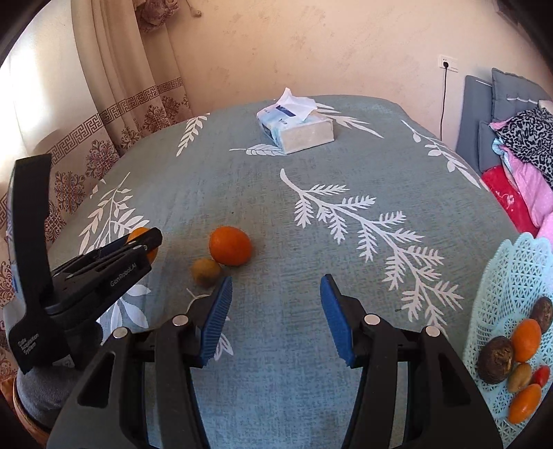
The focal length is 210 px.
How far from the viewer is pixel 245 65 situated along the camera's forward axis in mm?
824

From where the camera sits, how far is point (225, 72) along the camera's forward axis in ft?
2.77

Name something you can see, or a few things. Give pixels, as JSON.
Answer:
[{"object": "basket", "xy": [512, 276]}]

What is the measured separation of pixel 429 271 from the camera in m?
0.15

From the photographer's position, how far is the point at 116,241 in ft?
0.57

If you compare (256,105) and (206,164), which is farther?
(256,105)

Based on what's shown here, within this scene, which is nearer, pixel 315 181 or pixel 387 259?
pixel 387 259

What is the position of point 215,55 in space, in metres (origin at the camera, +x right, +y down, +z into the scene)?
(-0.293, -0.853, 0.773)

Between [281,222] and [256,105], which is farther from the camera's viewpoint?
[256,105]

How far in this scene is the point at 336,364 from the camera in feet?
0.40

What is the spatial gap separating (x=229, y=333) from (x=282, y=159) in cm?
24.1

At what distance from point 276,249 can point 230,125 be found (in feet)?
1.13

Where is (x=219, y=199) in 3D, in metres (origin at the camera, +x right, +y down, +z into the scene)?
(-0.071, -0.035, 0.269)

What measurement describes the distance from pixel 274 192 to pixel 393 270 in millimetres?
163

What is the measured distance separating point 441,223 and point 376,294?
0.396ft

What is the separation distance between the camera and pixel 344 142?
0.32 m

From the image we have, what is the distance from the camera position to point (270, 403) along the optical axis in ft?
0.36

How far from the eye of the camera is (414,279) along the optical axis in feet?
0.50
